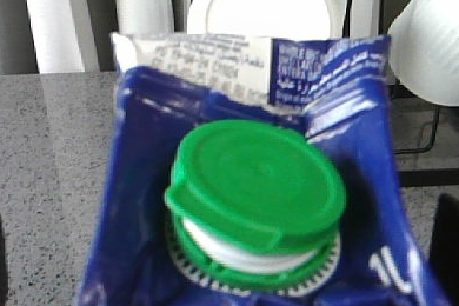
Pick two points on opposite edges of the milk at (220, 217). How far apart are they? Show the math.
True span: about 5.2 cm
Endpoints: (99, 217), (406, 217)
Apparent span = 406 - 99 = 307 px
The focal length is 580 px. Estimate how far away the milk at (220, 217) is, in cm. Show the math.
Depth = focal length * true span / apparent span = 580 * 5.2 / 307 = 9.8 cm
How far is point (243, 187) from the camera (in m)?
0.096
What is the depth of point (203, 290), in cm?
9.5
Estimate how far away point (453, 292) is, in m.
0.094
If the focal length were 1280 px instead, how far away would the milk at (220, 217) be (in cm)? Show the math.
Depth = focal length * true span / apparent span = 1280 * 5.2 / 307 = 21.7 cm
